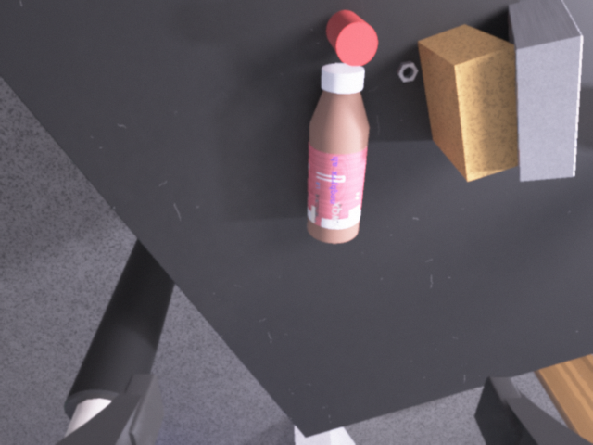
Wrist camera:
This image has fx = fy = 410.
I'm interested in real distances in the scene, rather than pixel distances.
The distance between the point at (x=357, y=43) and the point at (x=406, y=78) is 3.0 inches.
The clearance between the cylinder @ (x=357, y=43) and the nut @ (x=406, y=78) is 1.5 inches.
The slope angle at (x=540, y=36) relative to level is 90 deg.
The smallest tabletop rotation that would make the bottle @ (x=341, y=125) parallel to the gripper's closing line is 89 deg.
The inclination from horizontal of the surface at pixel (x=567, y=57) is 23 deg.
